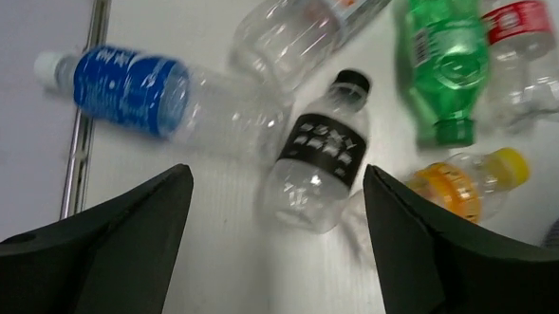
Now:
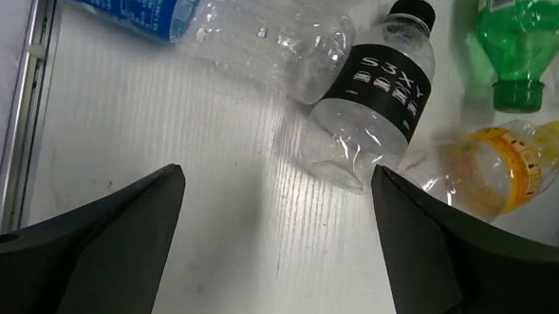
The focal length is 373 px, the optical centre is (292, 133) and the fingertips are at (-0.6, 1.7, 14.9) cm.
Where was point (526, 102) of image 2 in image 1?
[458, 137]
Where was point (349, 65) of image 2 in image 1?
[293, 133]
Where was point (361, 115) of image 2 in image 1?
[304, 170]
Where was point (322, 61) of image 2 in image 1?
[272, 132]
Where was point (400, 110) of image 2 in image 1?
[332, 161]
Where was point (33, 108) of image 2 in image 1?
[78, 196]
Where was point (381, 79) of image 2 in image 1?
[313, 140]
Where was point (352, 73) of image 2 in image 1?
[294, 138]
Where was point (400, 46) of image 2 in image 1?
[329, 111]
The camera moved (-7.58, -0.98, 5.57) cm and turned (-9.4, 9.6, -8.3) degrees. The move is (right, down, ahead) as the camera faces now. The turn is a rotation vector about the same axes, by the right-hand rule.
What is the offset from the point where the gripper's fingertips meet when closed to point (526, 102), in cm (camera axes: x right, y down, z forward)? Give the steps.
In image 1: (458, 137)
Lens distortion: small
Without the rotation = (458, 137) rotated by (9.4, -9.6, 8.3) degrees = (391, 95)
Parallax in x = 391 - 526 = -135 px
Pixels from centre = 391 - 292 = 99 px
Depth = (focal length × move right - pixels from centre × move ahead) / parallax = (373 × (-7.58) - 99 × 5.57) / (-135) = (-2827.34 - 551.43) / (-135) = -3378.77 / (-135) = 25.0 cm
Right of the camera ≈ 15.9 cm
Down from the camera ≈ -2.1 cm
From the fingertips = (right, down, depth) - fingertips = (15.9, -2.1, 25.0) - (-0.6, 1.7, 14.9) = (16.5, -3.8, 10.1) cm
Would closing now pinch that exact spot? no
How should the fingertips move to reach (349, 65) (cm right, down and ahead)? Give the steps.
In image 1: (293, 133)
Lens distortion: small
Without the rotation = (293, 133) rotated by (9.4, -9.6, 8.3) degrees = (234, 66)
Parallax in x = 234 - 349 = -115 px
Pixels from centre = 234 - 292 = -58 px
Depth = (focal length × move right - pixels from centre × move ahead) / parallax = (373 × (-7.58) - (-58) × 5.57) / (-115) = (-2827.34 - (-323.06)) / (-115) = -2504.28 / (-115) = 21.8 cm
Right of the camera = (x - centre x) × depth / focal length = (349 - 292) × 21.8 / 373 = 3.3 cm
Down from the camera = (y - centre y) × depth / focal length = (65 - 133) × 21.8 / 373 = -4.0 cm
From the fingertips = (right, down, depth) - fingertips = (3.3, -4.0, 21.8) - (-0.6, 1.7, 14.9) = (3.9, -5.7, 6.9) cm
Would closing now pinch that exact spot? no
